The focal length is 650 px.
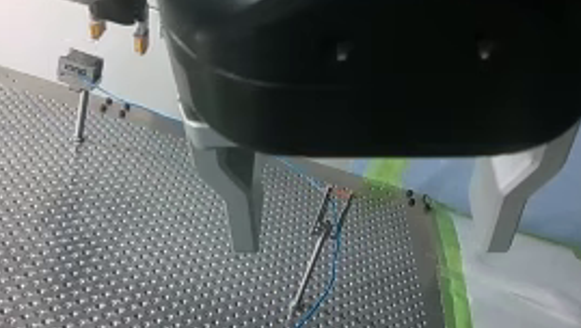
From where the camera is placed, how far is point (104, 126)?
40.23 inches

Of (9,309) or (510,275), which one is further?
(510,275)

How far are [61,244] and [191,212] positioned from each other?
187mm

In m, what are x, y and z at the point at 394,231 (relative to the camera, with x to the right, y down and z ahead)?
(0.161, 0.105, 1.005)

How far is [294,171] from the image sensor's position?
42.62 inches

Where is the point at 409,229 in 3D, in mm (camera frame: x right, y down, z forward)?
(188, 104, 1024)

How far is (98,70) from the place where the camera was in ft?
2.977

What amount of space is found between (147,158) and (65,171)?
0.424 ft

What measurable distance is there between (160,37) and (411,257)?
845 millimetres

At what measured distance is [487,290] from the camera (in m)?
0.944

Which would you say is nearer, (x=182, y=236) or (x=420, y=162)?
(x=182, y=236)

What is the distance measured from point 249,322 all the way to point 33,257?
0.243 m

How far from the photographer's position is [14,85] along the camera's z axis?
3.433ft

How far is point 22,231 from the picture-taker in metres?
0.750

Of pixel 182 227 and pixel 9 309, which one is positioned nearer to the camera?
pixel 9 309

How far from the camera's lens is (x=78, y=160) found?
0.914 metres

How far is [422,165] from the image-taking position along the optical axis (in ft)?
4.418
